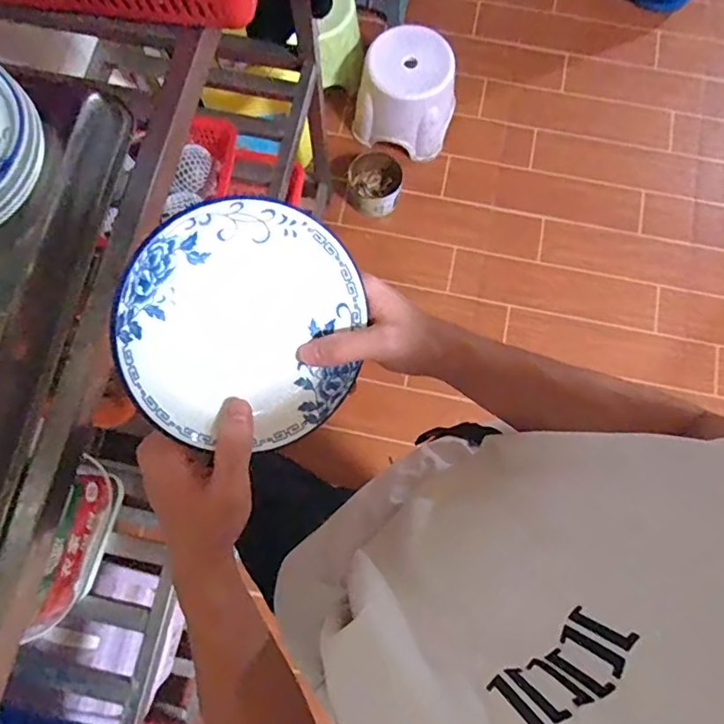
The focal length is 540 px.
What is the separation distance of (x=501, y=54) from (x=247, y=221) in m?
1.628

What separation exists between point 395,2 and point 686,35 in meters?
0.884

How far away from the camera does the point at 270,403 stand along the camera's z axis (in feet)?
1.219

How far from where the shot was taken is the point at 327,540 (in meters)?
0.552

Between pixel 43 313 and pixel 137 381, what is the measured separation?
23.8 centimetres

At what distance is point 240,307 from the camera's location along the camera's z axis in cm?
35.4

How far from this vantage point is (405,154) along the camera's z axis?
5.111ft

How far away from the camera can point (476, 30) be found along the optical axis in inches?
66.73

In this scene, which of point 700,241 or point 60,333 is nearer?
point 60,333

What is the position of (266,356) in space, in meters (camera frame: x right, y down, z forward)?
(-0.065, -0.004, 0.368)

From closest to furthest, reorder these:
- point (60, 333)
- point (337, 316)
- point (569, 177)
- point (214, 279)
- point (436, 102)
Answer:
point (214, 279) → point (337, 316) → point (60, 333) → point (436, 102) → point (569, 177)

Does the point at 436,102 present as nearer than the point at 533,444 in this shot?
No

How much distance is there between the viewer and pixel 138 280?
1.013ft

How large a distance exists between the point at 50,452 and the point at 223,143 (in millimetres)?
644

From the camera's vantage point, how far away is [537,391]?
43.0 centimetres

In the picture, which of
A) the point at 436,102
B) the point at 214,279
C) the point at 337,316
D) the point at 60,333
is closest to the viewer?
the point at 214,279

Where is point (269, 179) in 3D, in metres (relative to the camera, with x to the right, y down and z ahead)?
(-0.172, -0.341, 1.015)

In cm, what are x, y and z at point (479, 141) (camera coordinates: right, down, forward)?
(34.5, -64.7, 159.6)

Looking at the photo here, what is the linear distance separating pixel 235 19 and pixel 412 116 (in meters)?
0.999

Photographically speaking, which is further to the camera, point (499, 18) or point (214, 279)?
point (499, 18)

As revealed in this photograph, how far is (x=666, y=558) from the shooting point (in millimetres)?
222

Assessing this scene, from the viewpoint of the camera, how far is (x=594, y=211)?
5.109 feet

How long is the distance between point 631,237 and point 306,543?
1.375 m
